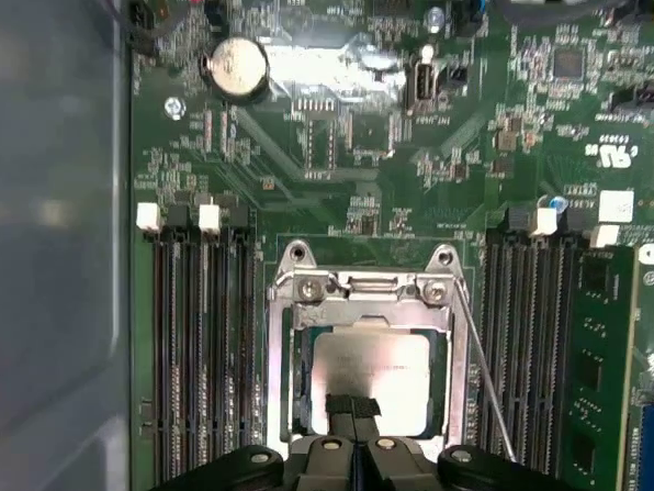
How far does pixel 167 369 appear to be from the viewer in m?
0.165

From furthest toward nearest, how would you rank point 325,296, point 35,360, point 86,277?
point 325,296 > point 86,277 > point 35,360

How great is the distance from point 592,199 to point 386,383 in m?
0.107

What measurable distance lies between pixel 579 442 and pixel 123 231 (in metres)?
0.185

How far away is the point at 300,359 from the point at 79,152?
102 millimetres

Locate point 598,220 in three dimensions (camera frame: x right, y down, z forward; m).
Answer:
(0.106, -0.010, 0.169)

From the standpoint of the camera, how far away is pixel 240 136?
16.2cm

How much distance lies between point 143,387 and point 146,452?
2.6 cm

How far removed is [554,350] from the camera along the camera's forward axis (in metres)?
0.167

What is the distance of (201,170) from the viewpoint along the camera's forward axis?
163mm

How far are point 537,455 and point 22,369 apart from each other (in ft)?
0.586

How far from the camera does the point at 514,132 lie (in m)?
0.163

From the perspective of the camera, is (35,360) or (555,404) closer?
(35,360)

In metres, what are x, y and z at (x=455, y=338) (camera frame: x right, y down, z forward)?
(0.049, 0.036, 0.166)

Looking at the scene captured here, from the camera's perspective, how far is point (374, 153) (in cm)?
16.4

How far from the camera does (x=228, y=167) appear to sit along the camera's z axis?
16.3 centimetres

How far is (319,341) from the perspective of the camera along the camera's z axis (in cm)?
16.0

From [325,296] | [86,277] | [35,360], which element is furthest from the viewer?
[325,296]

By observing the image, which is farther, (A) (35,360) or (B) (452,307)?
(B) (452,307)

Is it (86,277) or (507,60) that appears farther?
(507,60)

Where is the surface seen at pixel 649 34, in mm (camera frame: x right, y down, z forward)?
(123, -81, 165)

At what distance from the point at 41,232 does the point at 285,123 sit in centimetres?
8.8

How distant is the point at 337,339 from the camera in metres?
0.160
